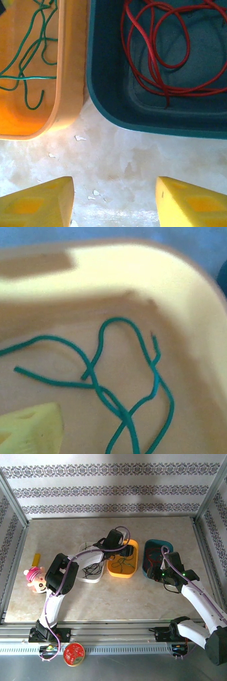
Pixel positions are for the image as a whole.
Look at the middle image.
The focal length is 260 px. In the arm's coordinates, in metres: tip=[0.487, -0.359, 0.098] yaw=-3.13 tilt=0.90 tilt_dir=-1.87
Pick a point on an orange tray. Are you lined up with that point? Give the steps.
Orange tray: pixel (137, 259)
Where the gripper would land if lowered straight down: (103, 421)
Gap right in the picture: about 0.001 m
Gap up in the picture: about 0.079 m
Picture right, in the arm's axes = (cos(yaw), sin(yaw)) = (cos(-3.13), sin(-3.13)) = (-1.000, -0.012)
Picture up, in the arm's axes = (-sin(yaw), cos(yaw)) = (0.012, -1.000)
Move = gap right * picture right + gap up * picture up = 0.001 * (-1.000, -0.012) + 0.079 * (0.012, -1.000) = (0.000, -0.079) m
Goal = tip + move = (0.487, -0.359) + (0.000, -0.079) = (0.487, -0.438) m
Distance to move = sqrt(0.000^2 + (-0.079)^2) = 0.079 m
Lined up (within 0.02 m)? 0.079 >= 0.02, so no
